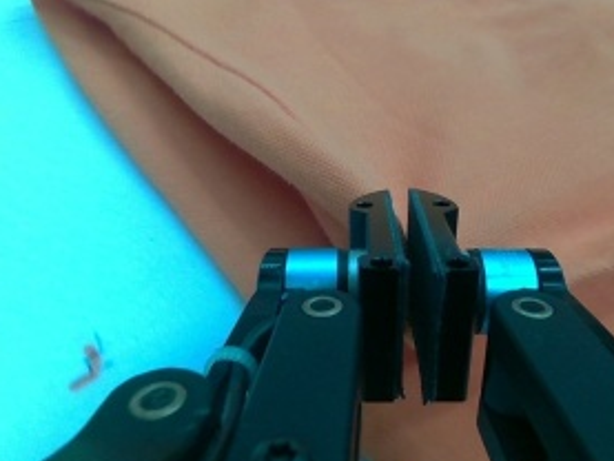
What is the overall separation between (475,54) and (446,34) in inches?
0.61

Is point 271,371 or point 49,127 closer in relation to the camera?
point 271,371

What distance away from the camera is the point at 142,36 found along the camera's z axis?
0.166 meters

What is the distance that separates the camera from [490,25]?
0.666ft

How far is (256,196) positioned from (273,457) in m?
0.101

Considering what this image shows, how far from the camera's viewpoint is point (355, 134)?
0.160m

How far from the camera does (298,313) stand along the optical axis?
72 millimetres

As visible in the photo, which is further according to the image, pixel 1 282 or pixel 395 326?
pixel 1 282

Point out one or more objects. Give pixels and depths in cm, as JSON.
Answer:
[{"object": "orange cloth", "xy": [508, 96], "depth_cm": 17.9}]

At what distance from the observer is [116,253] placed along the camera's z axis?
0.469 feet

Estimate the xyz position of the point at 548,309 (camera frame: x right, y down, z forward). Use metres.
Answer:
(0.037, 0.012, 0.070)

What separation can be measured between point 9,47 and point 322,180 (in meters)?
0.145

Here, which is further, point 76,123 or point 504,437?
point 76,123

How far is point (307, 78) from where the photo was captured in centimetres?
17.2

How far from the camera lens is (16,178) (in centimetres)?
15.6

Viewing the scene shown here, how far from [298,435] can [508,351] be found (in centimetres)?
3.3

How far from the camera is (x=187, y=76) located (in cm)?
15.4

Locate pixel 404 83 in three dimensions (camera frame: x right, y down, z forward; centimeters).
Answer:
(3.7, -5.6, 17.8)
